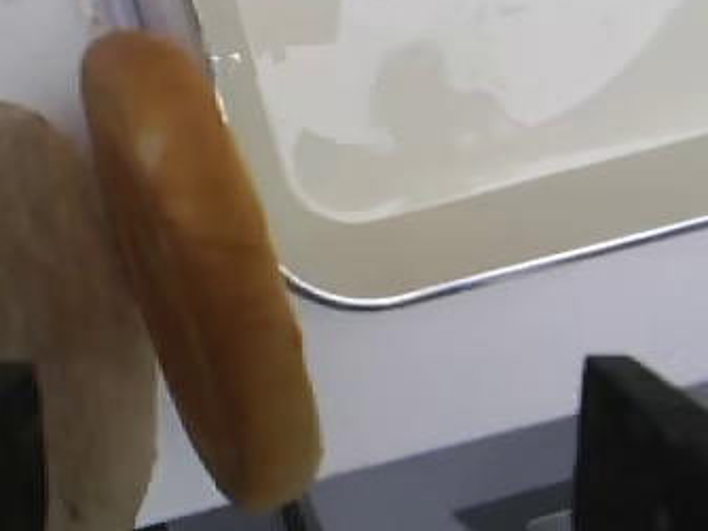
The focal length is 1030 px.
Measured from the camera, the tray located at (578,248) is 231 mm away.
The range from the camera to the surface at (656,45) is 239 mm.
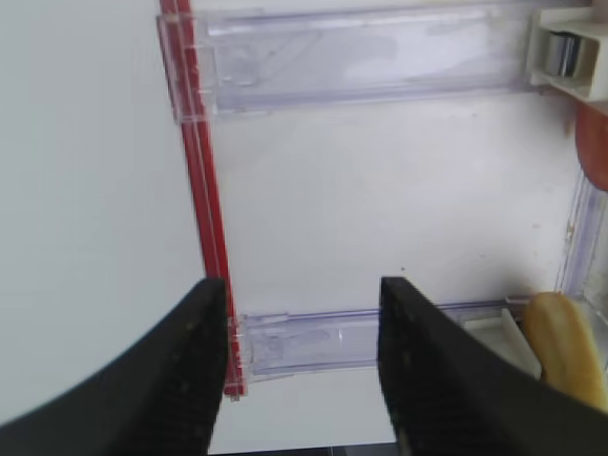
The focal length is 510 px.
Measured from the camera, the red strip located at (200,170) is 210 mm away.
The range from the camera to the surface at (583,360) is 182 mm.
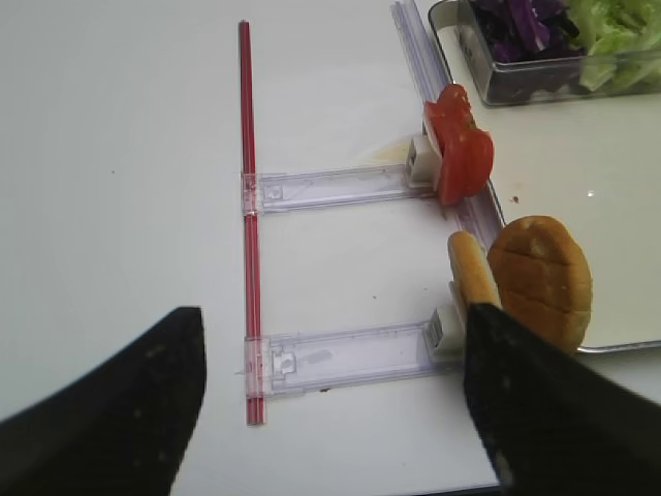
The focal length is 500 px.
Measured from the camera, the bun halves located at (537,280) is 286 mm away.
The range from the camera to the surface at (229,133) is 444 mm.
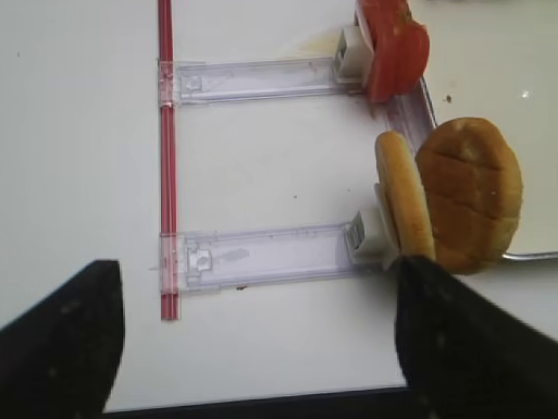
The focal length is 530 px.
Measured from the camera, the bun halves located at (462,193) is 296 mm away.
The range from the camera to the surface at (350,11) is 431 mm.
